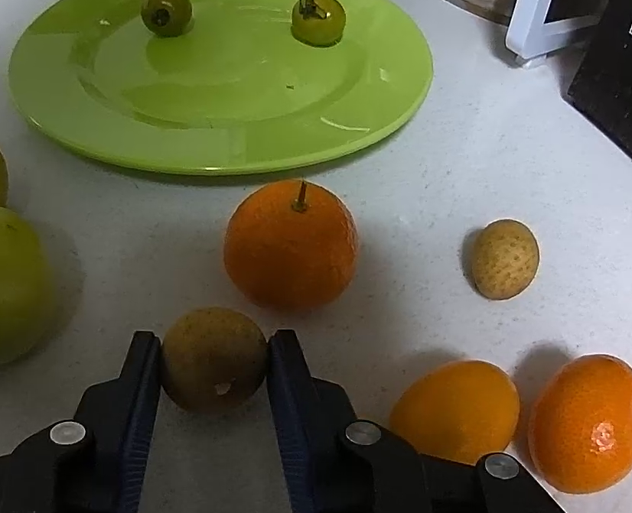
What's nearer the camera in this picture, the spot at (233, 395) or the spot at (544, 316)?
=> spot at (233, 395)
Is the spot at (198, 96) nearer to the point the photo was taken from than the spot at (502, 95)?
=> Yes.
Tell me the distance from the viewpoint to the spot at (186, 224). [metres] Leave out the unit.
=> 0.165
In this picture, how far from the camera is the spot at (428, 383) (metres)? Leave out the unit.
=> 0.120
If you stretched a string from the spot at (186, 224) straight to the spot at (233, 395), how long would it be (metres)? Leave out the unit.
=> 0.077
distance camera the spot at (443, 482)
[metres] Leave out the unit.
=> 0.076
Can you estimate how far the spot at (428, 383) is from the spot at (544, 316) (metres)? Leave out the unit.
=> 0.073
